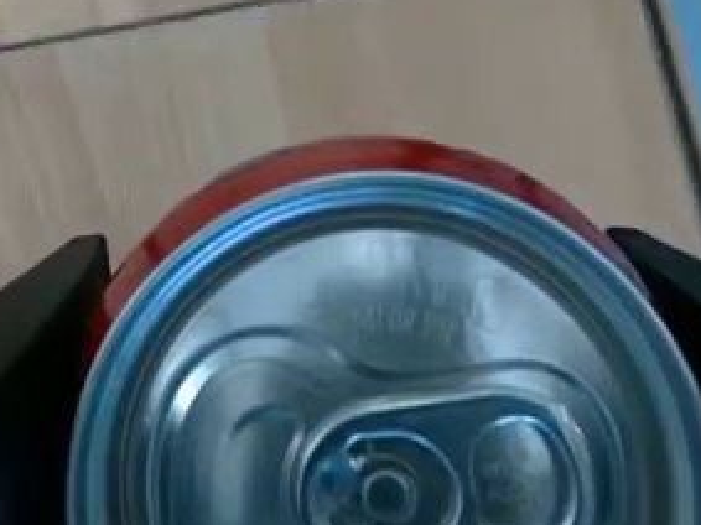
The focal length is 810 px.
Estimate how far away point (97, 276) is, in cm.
9.5
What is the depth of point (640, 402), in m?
0.069
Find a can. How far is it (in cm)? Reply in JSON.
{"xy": [390, 417], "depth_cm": 6.8}
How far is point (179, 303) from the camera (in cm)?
7.0
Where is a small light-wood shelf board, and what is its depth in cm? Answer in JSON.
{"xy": [489, 58], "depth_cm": 22.5}
